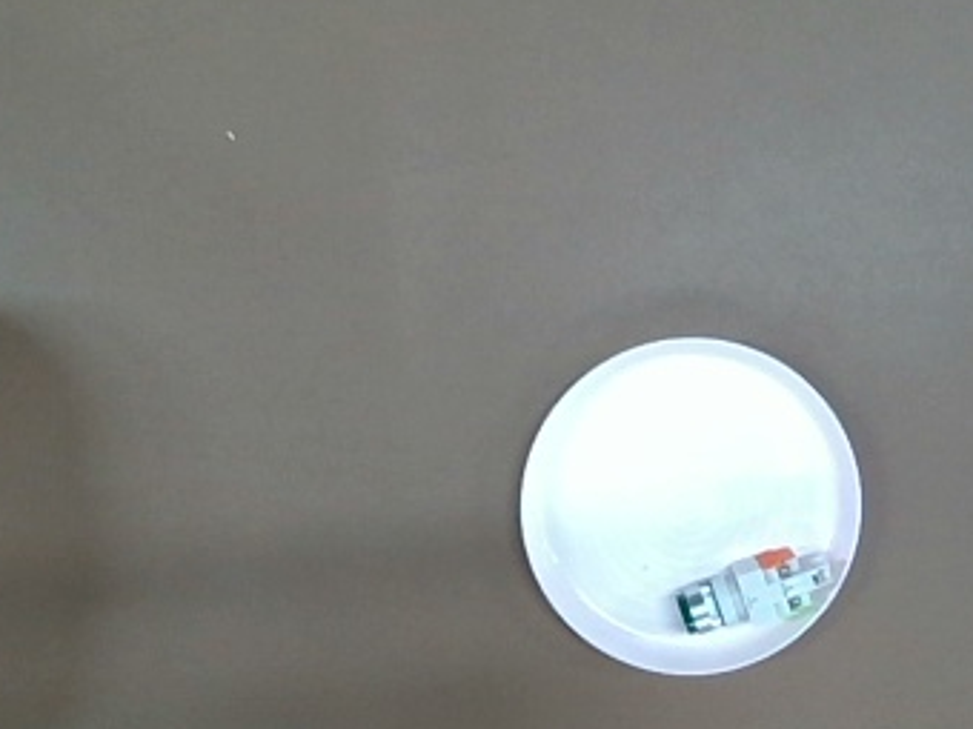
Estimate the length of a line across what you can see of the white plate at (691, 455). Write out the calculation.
Actual size ≈ 18.5 cm
Opposite edges: (522, 506), (859, 506)
Apparent size = 859 - 522 = 337 px
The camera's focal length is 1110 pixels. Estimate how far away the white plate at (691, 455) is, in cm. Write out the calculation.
Distance = focal length · actual size / apparent size = 1110 · 18.5 / 337 = 60.9 cm
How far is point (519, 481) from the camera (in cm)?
62.0
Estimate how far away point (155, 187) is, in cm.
60.2
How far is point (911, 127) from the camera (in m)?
0.590
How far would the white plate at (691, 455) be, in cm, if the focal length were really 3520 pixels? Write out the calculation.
Distance = focal length · actual size / apparent size = 3520 · 18.5 / 337 = 193.2 cm
